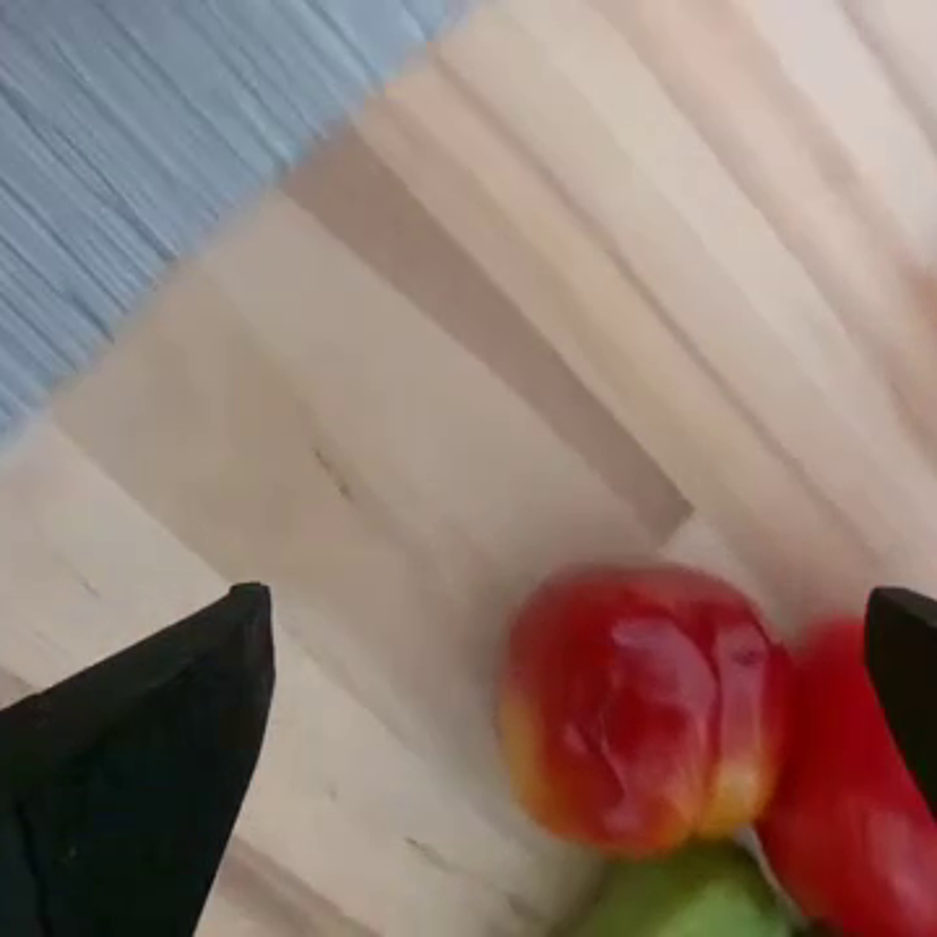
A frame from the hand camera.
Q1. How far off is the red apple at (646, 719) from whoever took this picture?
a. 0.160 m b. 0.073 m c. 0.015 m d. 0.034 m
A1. a. 0.160 m

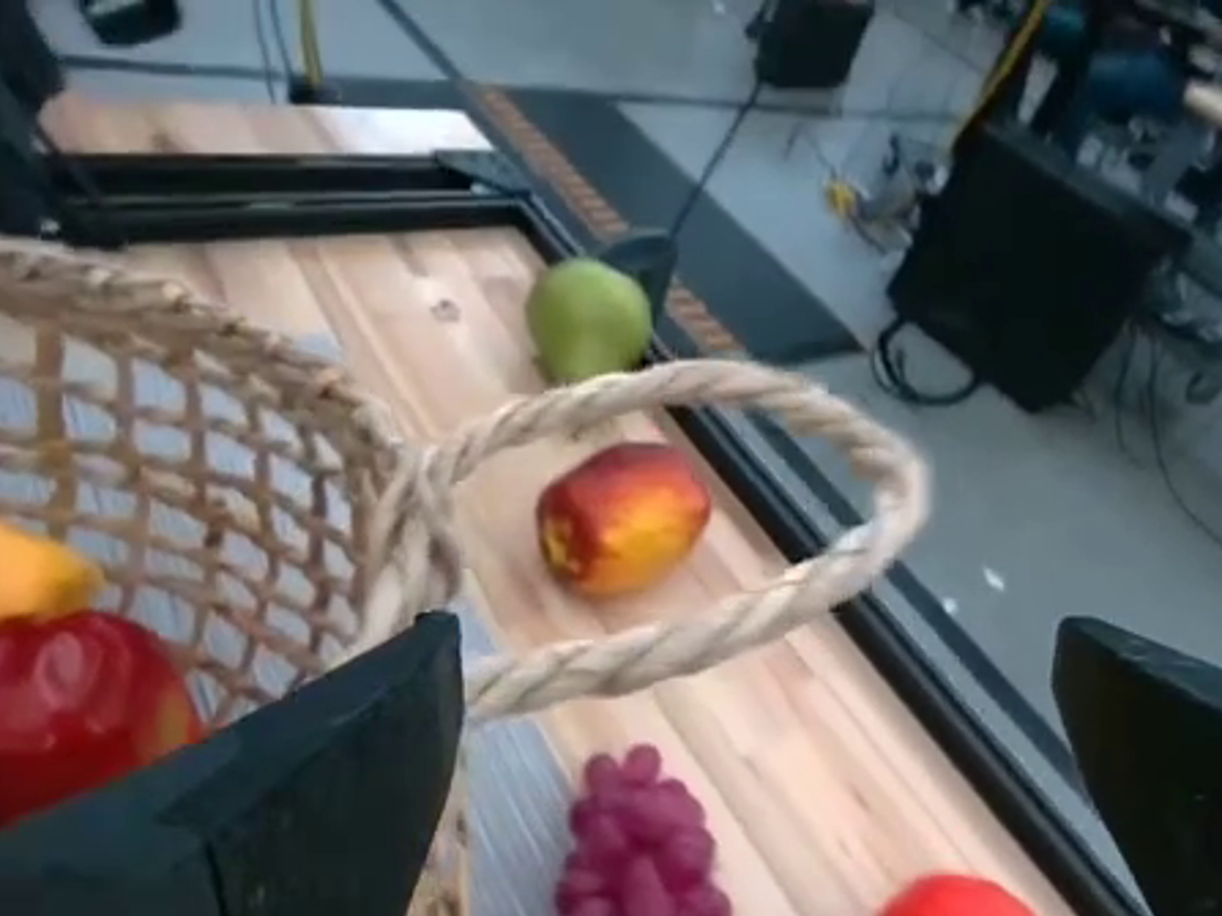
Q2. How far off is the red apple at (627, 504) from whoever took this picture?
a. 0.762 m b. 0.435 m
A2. b. 0.435 m

